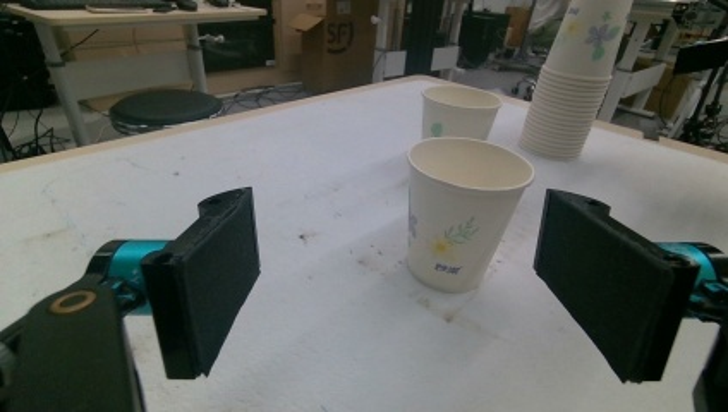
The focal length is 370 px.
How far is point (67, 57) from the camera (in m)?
1.53
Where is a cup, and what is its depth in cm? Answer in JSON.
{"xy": [461, 237], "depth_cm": 21.2}
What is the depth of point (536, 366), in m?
0.20
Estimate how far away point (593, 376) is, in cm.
19.4
